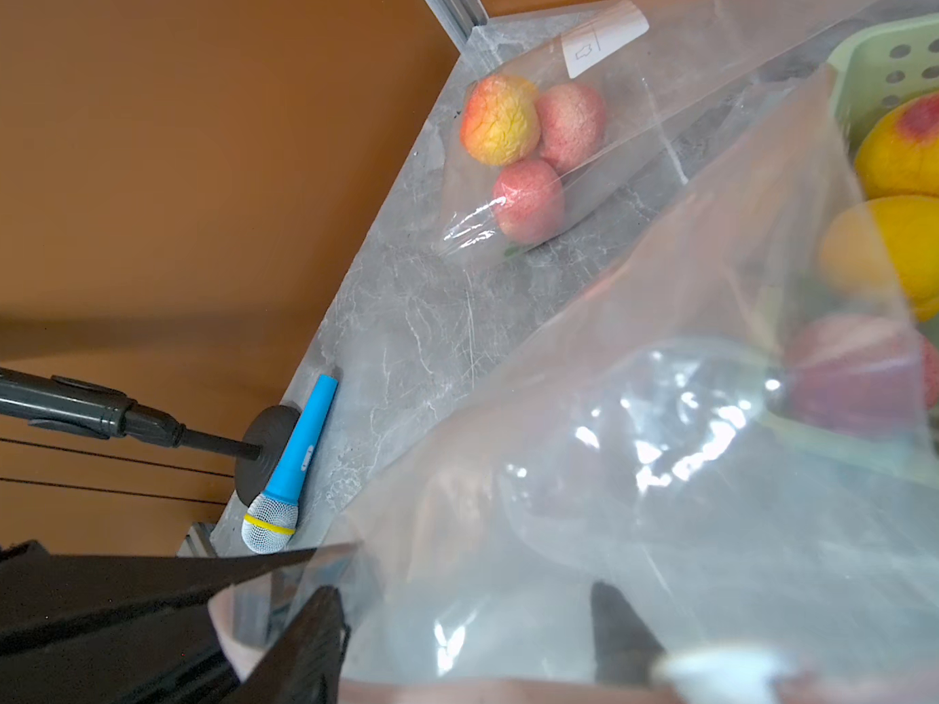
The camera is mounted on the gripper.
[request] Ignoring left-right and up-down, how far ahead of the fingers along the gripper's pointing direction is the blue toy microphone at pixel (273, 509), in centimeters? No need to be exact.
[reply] 28 centimeters.
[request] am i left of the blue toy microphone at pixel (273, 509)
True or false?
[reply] False.
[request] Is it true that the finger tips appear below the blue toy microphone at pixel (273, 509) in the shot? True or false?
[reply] True.
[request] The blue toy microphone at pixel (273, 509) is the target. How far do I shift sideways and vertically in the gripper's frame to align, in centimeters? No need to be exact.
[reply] 19 centimeters left; 24 centimeters down.
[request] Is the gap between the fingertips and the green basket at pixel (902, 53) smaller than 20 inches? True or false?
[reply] True.
